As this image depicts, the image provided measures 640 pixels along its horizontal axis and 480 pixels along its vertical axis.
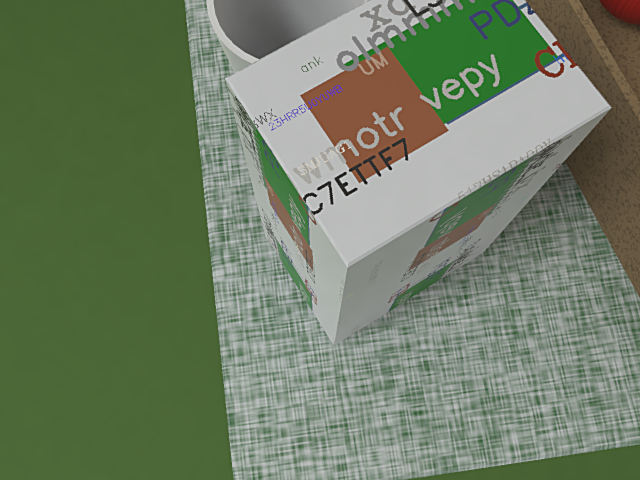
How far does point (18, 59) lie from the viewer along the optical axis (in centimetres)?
143.0

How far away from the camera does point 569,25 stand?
32.1 centimetres

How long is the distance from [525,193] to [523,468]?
1081 millimetres

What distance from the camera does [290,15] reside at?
354 millimetres

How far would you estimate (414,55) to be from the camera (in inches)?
8.07

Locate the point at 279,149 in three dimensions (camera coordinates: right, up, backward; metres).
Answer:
(-0.011, 0.025, -0.197)

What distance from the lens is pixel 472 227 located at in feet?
0.840

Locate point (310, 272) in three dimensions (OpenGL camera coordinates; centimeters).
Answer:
(-0.4, -1.3, -27.0)

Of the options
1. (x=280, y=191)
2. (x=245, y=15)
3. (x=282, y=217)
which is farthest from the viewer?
(x=245, y=15)

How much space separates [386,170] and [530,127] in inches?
1.71

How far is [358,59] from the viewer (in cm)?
20.5

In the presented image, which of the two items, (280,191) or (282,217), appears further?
(282,217)

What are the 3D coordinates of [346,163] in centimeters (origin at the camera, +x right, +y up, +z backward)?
(0.7, 2.1, -19.6)

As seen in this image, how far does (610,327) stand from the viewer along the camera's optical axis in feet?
1.146

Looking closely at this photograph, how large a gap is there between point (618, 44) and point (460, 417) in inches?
8.84

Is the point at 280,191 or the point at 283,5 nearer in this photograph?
the point at 280,191

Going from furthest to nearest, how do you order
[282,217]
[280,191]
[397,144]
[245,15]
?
[245,15]
[282,217]
[280,191]
[397,144]

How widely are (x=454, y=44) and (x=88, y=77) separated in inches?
52.92

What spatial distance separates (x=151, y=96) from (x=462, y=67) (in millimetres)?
1286

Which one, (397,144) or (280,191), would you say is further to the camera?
(280,191)

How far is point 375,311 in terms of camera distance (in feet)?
1.039

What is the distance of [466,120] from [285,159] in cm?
5.3

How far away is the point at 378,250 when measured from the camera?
0.192 meters
